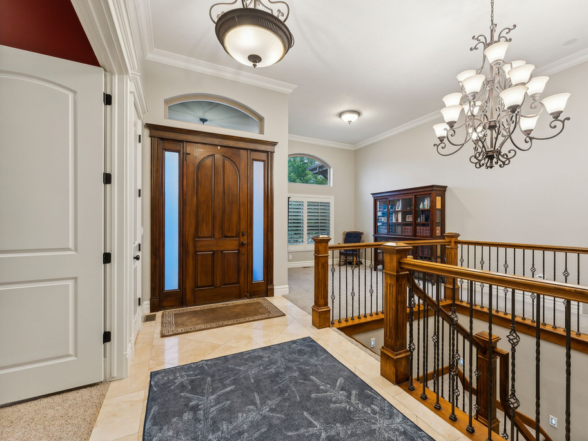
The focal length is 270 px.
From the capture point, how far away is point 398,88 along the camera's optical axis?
4519 mm

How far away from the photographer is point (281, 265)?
4470mm

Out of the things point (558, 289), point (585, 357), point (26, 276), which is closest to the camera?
point (558, 289)

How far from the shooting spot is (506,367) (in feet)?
9.41

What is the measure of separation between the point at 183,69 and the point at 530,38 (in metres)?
4.49

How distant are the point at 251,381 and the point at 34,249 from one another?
5.87ft

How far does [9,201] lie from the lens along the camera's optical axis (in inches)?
73.7

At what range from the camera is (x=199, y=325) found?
324 centimetres

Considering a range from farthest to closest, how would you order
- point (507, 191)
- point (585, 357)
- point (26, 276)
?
point (507, 191) > point (585, 357) > point (26, 276)

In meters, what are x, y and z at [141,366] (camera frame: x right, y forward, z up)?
(-1.29, 2.40, -1.25)

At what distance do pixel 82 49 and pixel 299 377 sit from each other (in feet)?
9.88

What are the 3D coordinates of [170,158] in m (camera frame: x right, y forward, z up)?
(-1.67, 3.81, 0.84)

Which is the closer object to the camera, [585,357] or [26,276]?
[26,276]

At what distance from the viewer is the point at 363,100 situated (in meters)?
5.06

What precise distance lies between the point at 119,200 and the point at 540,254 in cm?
540

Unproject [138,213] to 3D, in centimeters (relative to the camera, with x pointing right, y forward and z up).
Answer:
(-173, 314, 8)

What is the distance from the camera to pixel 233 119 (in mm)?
4308

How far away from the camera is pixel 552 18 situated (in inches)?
113

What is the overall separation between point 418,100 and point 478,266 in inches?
128

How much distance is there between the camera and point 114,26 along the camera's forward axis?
1767 mm

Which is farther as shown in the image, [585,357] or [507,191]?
[507,191]

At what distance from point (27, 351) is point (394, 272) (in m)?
2.64

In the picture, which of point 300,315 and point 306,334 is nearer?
point 306,334
